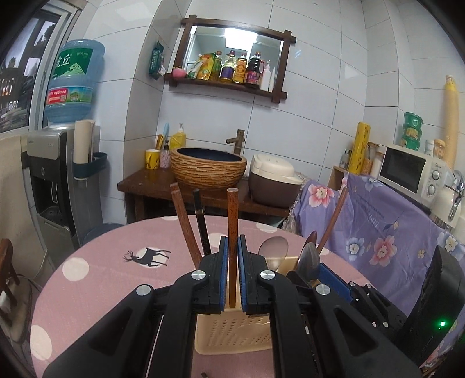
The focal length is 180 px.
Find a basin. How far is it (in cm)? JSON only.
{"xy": [202, 168], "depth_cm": 72.8}
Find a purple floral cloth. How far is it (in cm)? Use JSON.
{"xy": [381, 234], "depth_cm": 63.5}
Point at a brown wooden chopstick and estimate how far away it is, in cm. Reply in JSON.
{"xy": [186, 227], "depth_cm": 14.5}
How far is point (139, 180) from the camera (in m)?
0.773
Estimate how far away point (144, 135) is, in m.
0.898
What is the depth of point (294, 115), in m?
1.065
